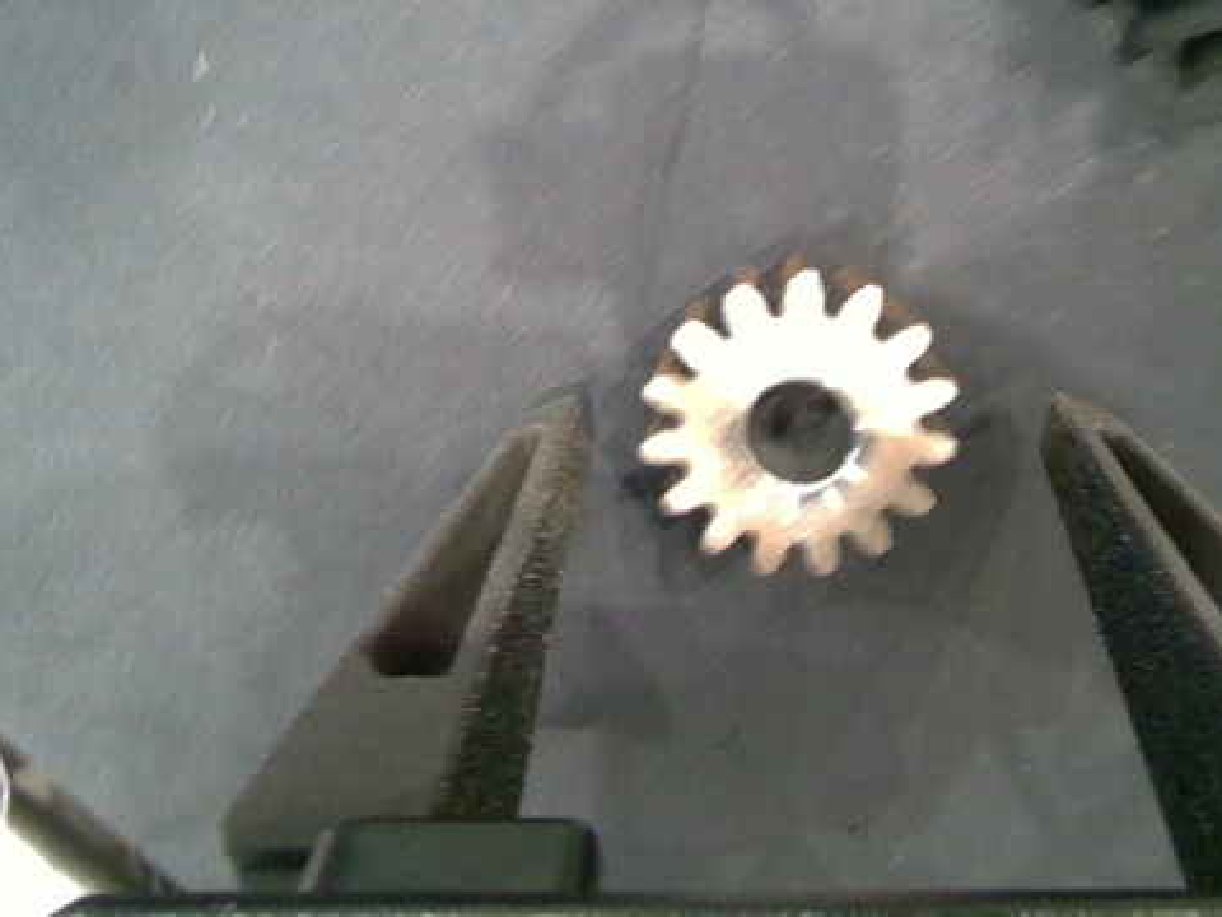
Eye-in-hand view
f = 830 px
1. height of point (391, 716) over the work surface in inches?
2.7 inches
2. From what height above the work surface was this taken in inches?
5.1 inches
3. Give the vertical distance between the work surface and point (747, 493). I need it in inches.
0.9 inches
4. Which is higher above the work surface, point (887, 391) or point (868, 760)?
point (887, 391)
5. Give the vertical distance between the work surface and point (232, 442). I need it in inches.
0.0 inches
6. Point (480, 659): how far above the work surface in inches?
2.5 inches
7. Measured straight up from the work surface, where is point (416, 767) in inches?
2.9 inches
